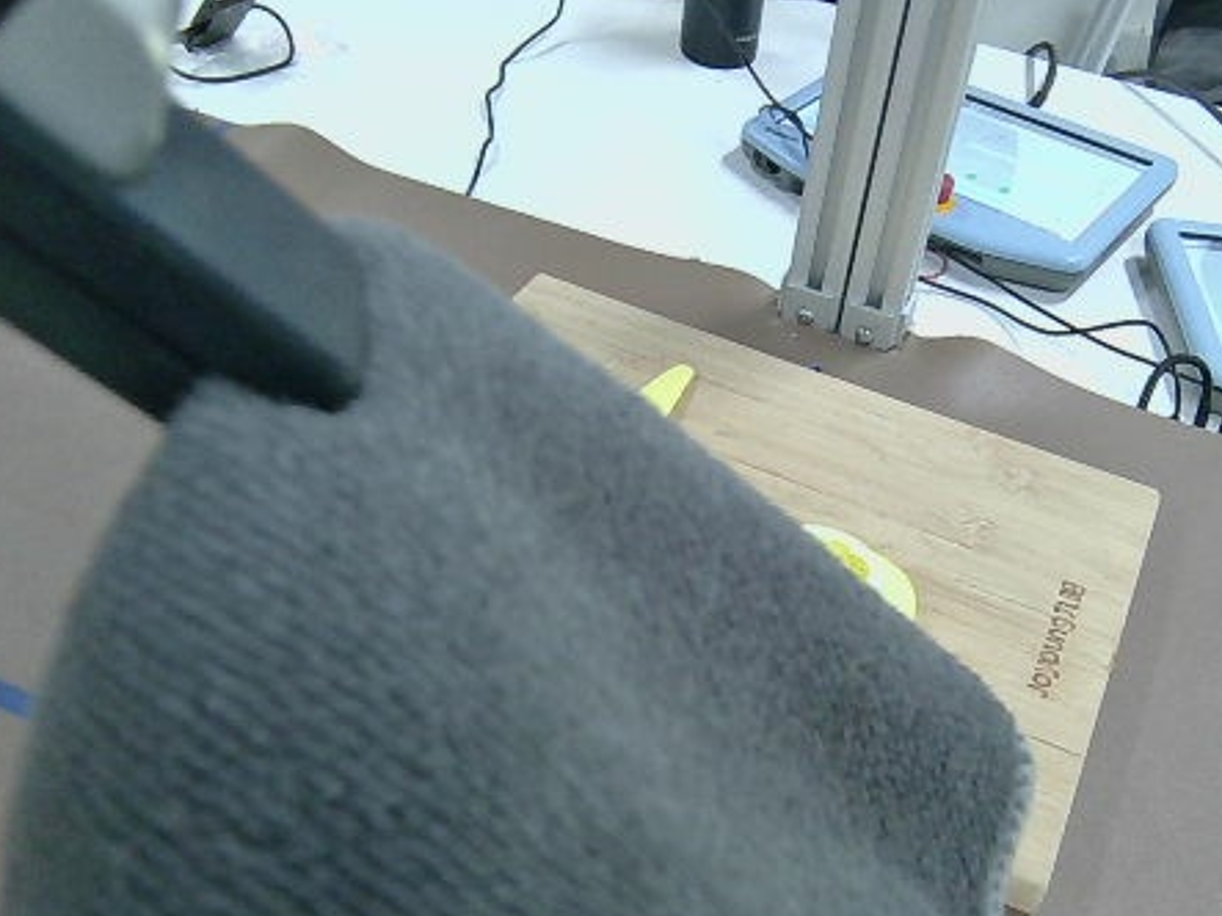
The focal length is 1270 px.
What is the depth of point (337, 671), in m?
0.118
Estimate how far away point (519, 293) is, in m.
0.644
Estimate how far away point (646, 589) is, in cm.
14.7
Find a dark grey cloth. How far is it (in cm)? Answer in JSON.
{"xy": [506, 856], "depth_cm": 11.9}
